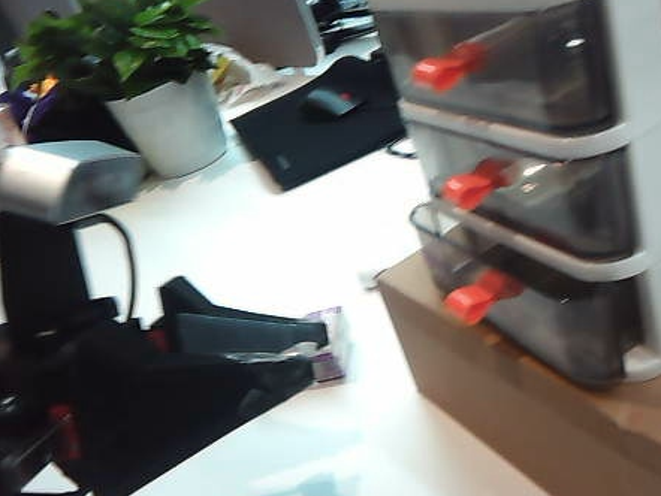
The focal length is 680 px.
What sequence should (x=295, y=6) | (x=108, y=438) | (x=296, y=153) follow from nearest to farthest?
(x=108, y=438)
(x=296, y=153)
(x=295, y=6)

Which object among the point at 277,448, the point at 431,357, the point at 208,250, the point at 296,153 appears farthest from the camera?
the point at 296,153

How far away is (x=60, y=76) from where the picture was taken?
3.083ft

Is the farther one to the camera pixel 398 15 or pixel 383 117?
pixel 383 117

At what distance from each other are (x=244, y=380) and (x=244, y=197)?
2.038 ft

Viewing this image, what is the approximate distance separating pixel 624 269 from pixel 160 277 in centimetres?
57.8

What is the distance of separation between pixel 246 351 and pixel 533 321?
0.124 metres

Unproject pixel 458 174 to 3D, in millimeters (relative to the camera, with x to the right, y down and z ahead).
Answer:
(55, -32, 288)

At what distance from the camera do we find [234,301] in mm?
634

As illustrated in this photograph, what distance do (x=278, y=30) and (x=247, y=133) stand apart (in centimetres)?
39.3

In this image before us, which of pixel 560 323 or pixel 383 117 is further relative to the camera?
pixel 383 117

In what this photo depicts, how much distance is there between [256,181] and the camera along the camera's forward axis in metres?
0.895

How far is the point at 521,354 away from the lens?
0.295 metres

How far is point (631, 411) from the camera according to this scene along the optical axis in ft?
0.808

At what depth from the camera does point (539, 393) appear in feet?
0.950

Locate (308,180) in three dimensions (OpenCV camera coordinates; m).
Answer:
(-0.026, -0.082, 0.827)

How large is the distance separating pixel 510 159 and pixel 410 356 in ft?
0.615

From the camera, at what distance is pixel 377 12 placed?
0.918 ft

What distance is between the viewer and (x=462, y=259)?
0.319 meters

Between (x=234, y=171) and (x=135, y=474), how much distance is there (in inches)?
29.44

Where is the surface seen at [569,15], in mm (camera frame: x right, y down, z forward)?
(71, -69, 201)

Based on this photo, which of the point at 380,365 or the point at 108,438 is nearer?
the point at 108,438

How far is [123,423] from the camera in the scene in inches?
9.64
